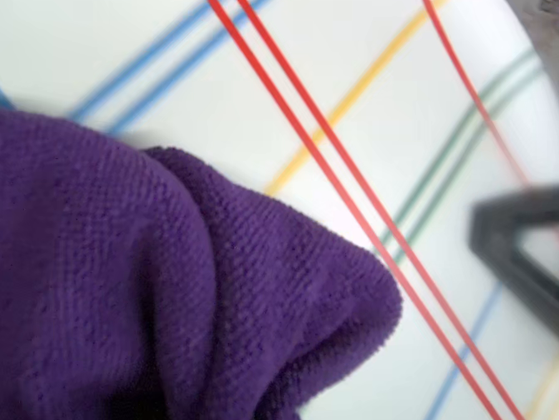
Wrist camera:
Question: i need the depth for the spot at [251, 85]
Report lengths in centimeters. No need to be exact. Just the number.
Answer: 12

Question: What's the distance from my viewpoint to the spot at [412, 398], in centimeters? No need to be exact. Just the number.
Answer: 16

Question: Compute the depth of the spot at [265, 60] in camera coordinates. Report lengths in centimeters. No need to be exact. Just the number.
Answer: 12

